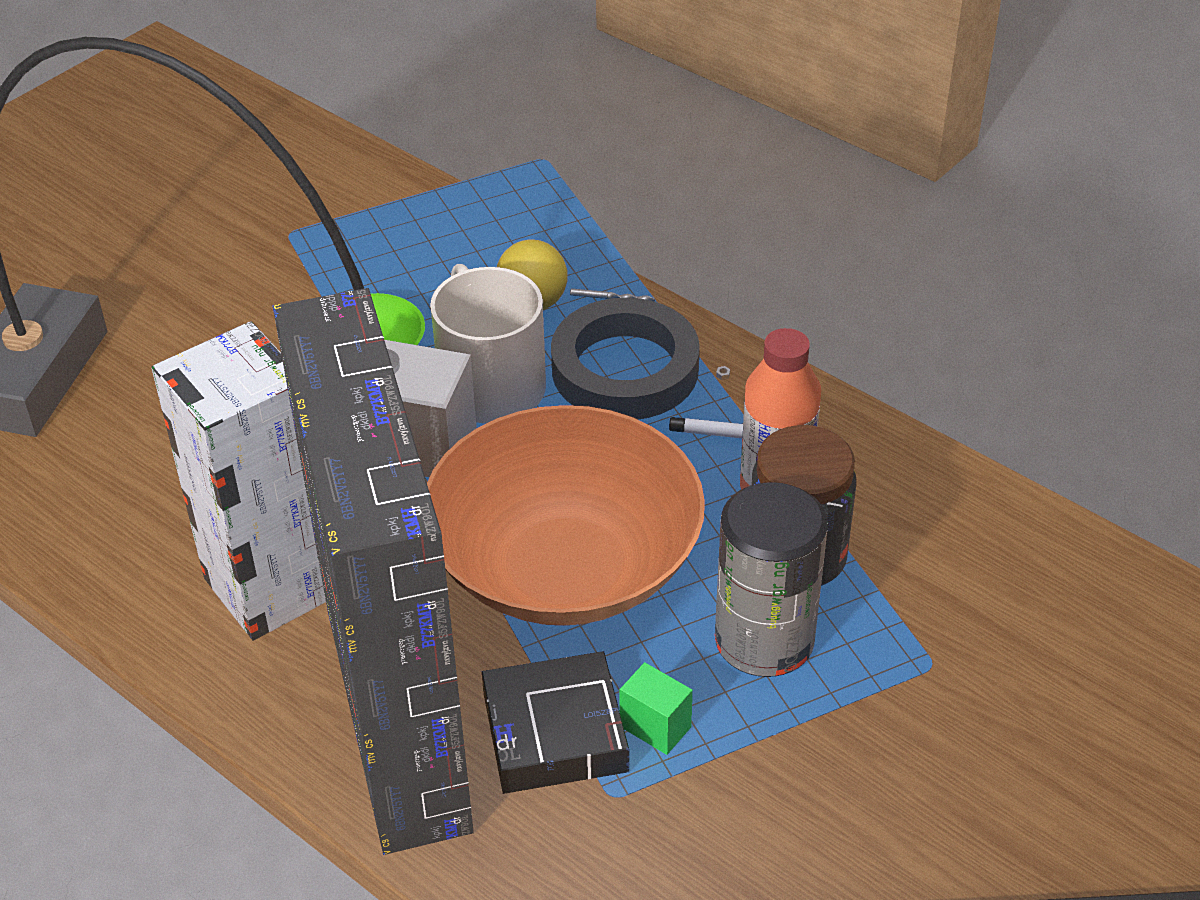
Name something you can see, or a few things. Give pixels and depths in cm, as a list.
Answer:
- block (656, 708): 113.7 cm

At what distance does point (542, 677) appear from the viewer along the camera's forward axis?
1172 millimetres

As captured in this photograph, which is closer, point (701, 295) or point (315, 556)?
point (315, 556)

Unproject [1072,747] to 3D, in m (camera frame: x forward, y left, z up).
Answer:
(1.163, -0.298, -0.188)

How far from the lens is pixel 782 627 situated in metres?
1.163

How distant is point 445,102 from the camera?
2.942 metres

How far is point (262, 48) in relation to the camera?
10.032ft

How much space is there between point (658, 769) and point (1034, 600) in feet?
0.956

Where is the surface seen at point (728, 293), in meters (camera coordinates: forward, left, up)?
(2.604, -0.182, 0.221)

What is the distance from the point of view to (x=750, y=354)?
1425 mm

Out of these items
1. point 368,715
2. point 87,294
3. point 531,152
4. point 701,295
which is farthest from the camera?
point 531,152

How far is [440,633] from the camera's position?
98.3cm

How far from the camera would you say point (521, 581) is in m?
1.258

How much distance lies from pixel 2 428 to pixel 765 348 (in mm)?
574

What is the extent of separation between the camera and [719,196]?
2.762m

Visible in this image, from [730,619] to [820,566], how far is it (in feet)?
0.231

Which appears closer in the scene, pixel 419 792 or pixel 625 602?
pixel 419 792

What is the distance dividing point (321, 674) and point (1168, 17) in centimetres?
236.6
